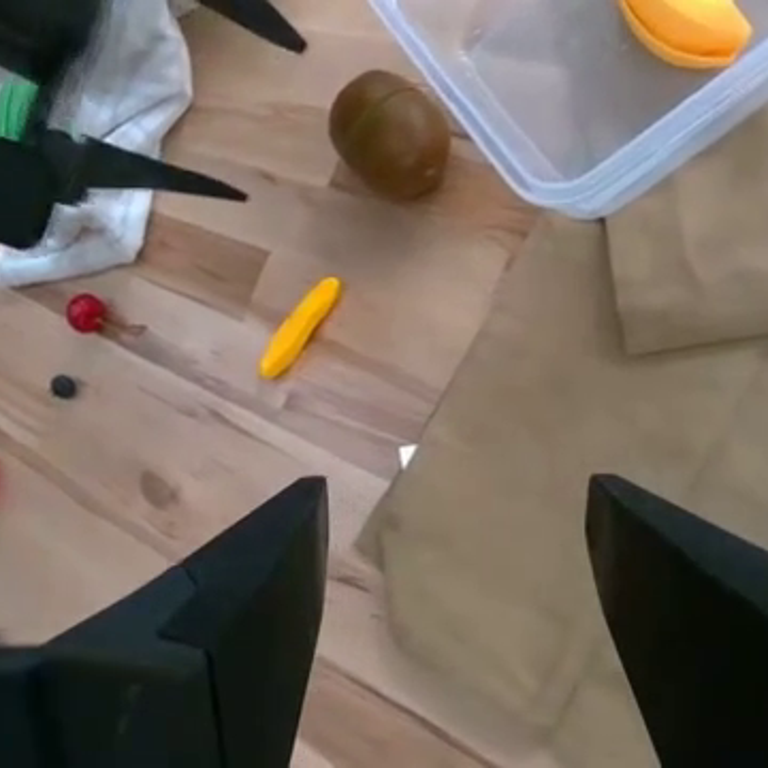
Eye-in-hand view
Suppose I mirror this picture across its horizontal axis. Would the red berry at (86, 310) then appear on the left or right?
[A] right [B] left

B

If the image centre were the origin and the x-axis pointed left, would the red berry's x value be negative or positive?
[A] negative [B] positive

B

